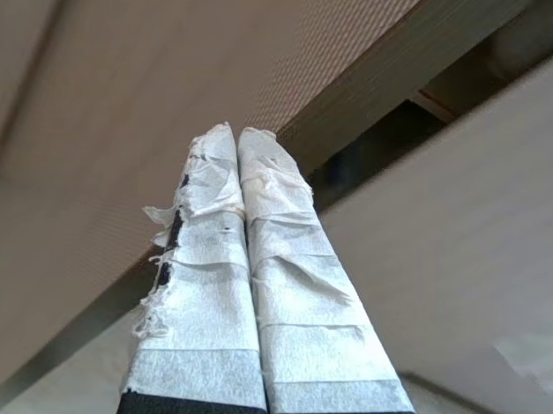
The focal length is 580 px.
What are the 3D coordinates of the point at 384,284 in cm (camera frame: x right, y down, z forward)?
(16.1, 11.6, 90.9)

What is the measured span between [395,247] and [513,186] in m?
0.186

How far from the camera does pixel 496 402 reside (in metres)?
1.232

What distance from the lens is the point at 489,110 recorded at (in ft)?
2.005

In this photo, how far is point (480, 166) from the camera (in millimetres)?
681

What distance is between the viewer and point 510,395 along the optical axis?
119.7 cm

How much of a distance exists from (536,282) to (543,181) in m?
0.215

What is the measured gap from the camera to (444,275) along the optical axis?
869 mm

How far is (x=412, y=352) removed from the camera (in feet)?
3.516

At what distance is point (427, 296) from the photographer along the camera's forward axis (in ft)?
3.014

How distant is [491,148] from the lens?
0.656 metres

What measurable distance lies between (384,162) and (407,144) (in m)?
0.035

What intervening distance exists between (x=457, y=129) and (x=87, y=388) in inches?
24.20

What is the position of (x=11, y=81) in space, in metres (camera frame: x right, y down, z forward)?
(-0.319, -0.152, 0.647)
